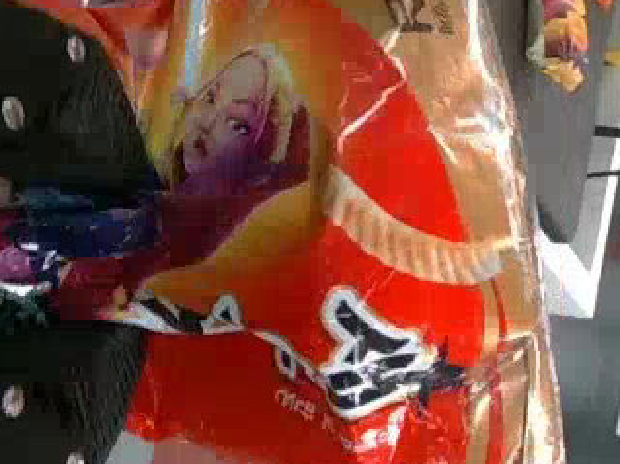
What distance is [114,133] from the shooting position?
15.9cm

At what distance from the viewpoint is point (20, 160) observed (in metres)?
0.150

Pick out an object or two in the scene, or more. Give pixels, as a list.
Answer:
- bag (424, 141)

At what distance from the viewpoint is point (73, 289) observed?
0.162 m

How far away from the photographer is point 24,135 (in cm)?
14.1

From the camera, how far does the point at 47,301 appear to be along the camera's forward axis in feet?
0.533

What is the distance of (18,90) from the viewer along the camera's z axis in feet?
0.452

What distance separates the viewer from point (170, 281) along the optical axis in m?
0.156

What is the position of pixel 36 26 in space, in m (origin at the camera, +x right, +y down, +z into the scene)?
(-0.047, -0.036, 0.141)

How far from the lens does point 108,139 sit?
0.519ft
